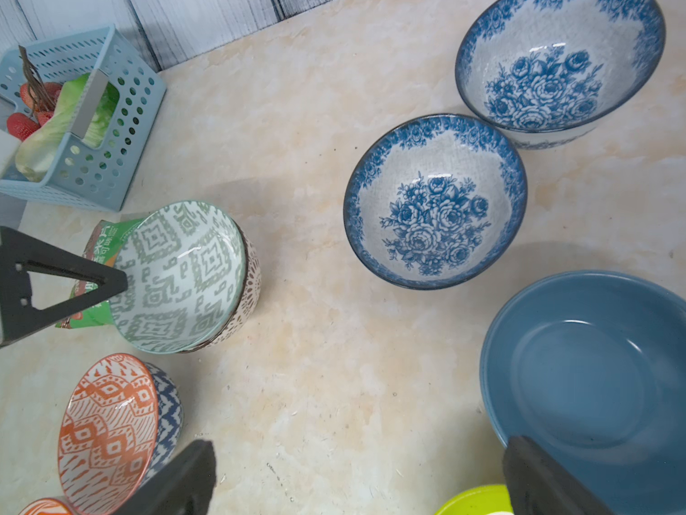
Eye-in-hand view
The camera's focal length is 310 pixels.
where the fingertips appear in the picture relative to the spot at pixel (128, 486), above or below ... Above.
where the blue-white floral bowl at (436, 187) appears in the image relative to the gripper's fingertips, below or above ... Above.
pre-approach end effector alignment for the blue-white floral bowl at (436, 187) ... Right 66 millimetres, up 27 millimetres.
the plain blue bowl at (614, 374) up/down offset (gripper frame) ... Down 50 millimetres.
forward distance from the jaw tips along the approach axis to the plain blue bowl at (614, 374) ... 76 millimetres.
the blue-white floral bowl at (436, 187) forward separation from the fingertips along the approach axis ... 195 millimetres.
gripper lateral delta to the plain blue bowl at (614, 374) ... Right 156 millimetres.
